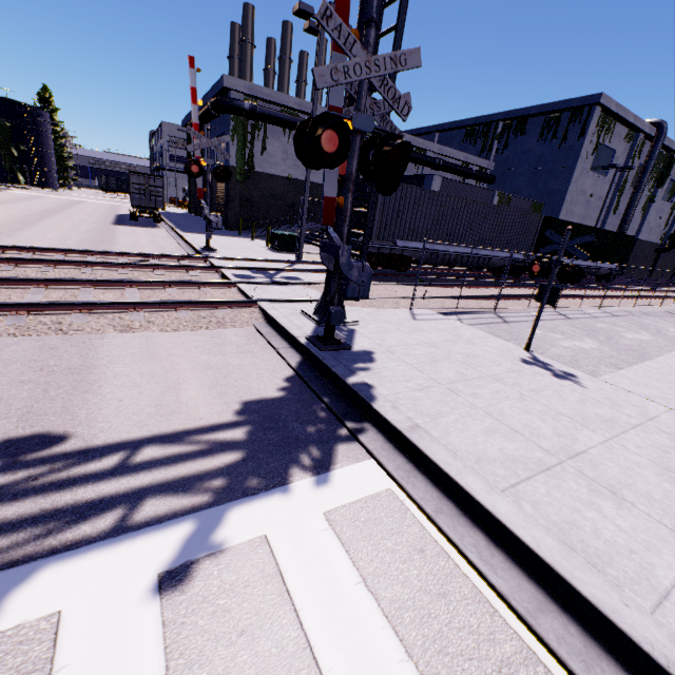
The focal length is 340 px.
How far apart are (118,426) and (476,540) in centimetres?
405

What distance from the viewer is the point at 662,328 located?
1484 cm

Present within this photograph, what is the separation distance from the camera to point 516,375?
6.50m

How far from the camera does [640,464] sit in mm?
4266

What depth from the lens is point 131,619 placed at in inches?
88.0

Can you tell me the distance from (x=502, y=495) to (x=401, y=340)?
4462mm

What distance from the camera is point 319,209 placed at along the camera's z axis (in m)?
32.0

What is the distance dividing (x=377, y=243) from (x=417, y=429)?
1234cm

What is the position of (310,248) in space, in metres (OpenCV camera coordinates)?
(-1.91, -6.35, 24.03)

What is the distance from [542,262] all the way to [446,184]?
23.7 metres

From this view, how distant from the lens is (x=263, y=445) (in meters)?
4.03

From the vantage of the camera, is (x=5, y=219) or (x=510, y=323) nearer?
(x=510, y=323)

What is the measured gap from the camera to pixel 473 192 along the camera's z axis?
2991 cm

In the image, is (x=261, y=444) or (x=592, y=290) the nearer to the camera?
(x=261, y=444)

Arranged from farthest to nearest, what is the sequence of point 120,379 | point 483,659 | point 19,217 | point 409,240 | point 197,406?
1. point 19,217
2. point 409,240
3. point 120,379
4. point 197,406
5. point 483,659

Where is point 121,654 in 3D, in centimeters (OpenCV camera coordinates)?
(-132, 194, 206)

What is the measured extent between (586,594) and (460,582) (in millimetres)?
899

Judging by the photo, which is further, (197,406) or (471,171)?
(471,171)

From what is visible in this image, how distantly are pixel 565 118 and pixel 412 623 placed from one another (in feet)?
146

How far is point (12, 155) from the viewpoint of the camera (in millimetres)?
52469

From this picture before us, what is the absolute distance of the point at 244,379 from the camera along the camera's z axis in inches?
216

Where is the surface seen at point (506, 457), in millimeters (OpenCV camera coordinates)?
(2020, 1428, 4027)

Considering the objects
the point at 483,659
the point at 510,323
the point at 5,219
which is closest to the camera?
the point at 483,659
